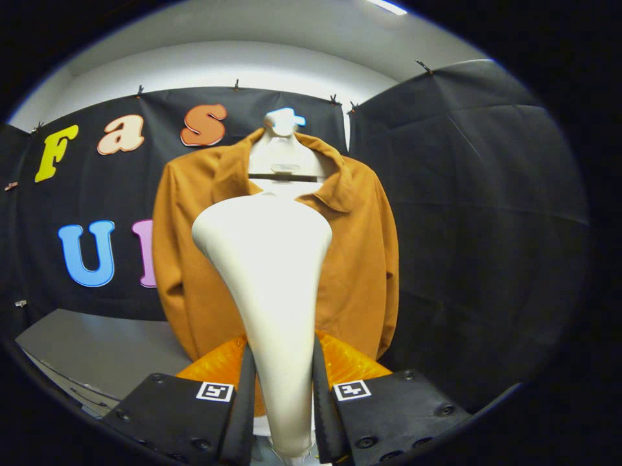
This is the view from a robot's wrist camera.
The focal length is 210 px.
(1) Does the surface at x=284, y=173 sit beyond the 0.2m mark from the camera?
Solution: yep
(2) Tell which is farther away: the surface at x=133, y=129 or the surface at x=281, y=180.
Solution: the surface at x=133, y=129
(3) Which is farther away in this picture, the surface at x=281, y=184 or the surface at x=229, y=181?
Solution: the surface at x=281, y=184
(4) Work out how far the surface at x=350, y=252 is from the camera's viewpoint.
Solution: ~0.357m
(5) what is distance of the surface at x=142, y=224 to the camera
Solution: ~0.631m
